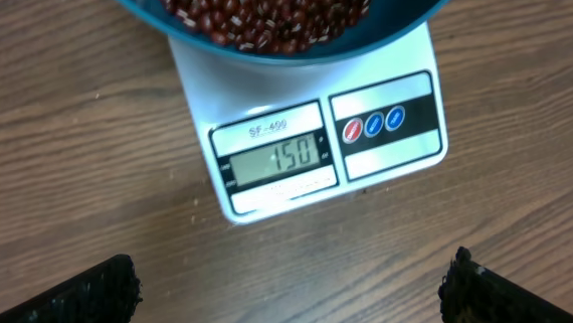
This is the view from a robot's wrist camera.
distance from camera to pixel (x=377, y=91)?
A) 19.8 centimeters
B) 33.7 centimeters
A)

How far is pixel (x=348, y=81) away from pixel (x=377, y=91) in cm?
2.0 centimeters

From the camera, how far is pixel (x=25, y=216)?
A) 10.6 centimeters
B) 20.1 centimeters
B)

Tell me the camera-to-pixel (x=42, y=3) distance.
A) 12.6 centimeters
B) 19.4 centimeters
B)

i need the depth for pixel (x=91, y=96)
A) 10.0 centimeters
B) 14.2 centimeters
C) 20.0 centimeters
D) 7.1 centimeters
C)

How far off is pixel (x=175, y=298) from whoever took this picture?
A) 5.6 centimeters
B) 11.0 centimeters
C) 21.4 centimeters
C)

